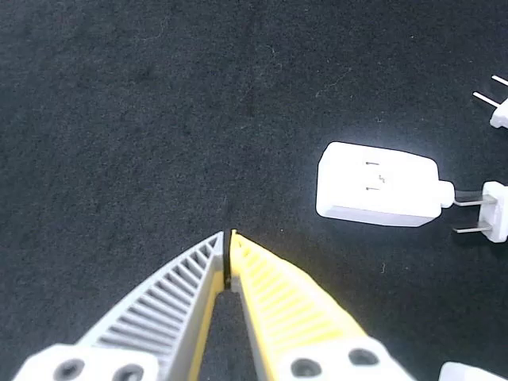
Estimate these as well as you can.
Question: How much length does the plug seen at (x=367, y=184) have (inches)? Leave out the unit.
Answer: 2.3

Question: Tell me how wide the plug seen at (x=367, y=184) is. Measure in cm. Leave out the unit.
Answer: 3.2

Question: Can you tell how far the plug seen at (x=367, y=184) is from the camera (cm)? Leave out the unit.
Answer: 15.0

